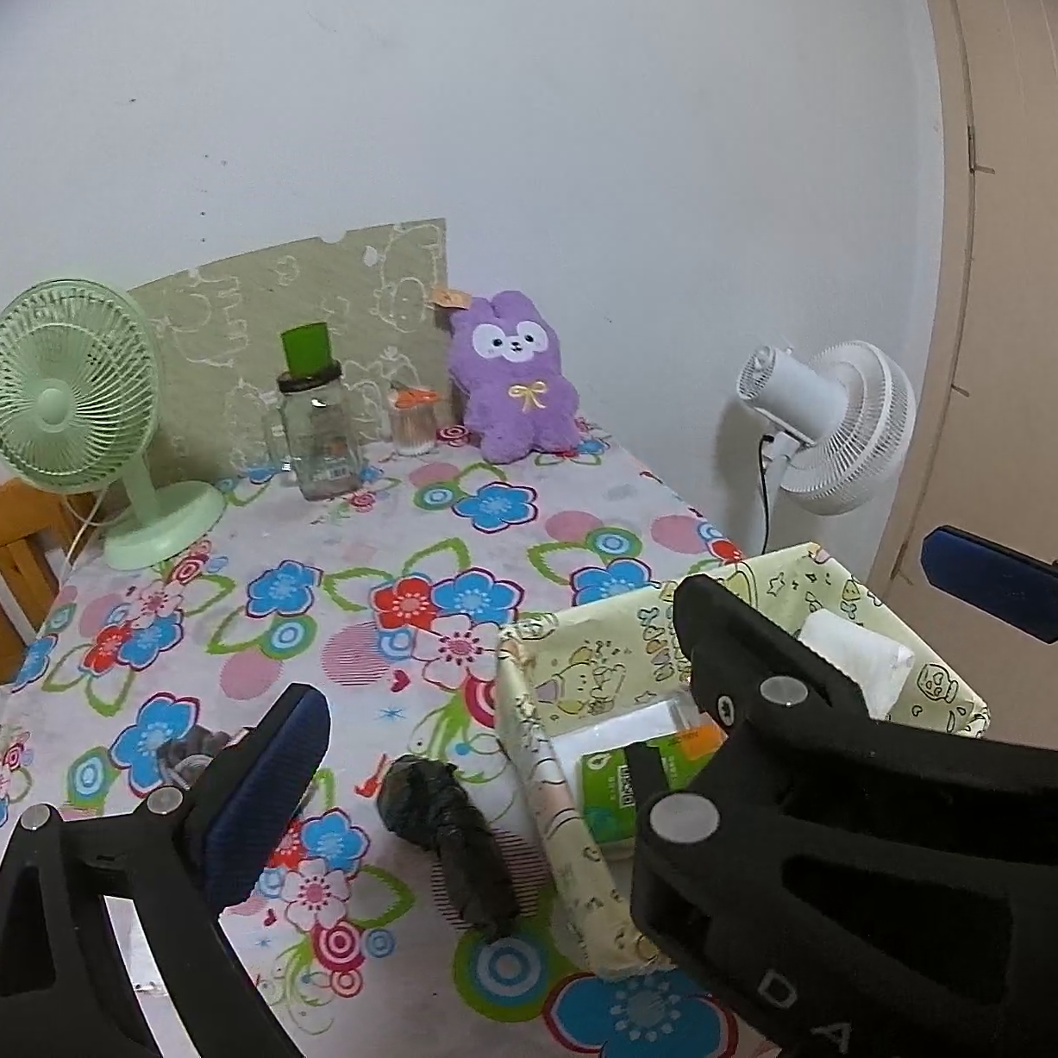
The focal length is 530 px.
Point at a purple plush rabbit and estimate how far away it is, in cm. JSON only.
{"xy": [506, 359], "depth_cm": 58.8}
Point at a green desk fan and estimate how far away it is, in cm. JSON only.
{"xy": [94, 394], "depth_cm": 33.5}
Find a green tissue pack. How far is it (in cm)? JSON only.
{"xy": [607, 791], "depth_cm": 23.6}
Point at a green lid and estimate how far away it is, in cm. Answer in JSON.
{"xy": [305, 343], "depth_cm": 48.2}
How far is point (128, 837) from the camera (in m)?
0.05
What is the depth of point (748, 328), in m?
0.80
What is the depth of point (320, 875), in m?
0.23
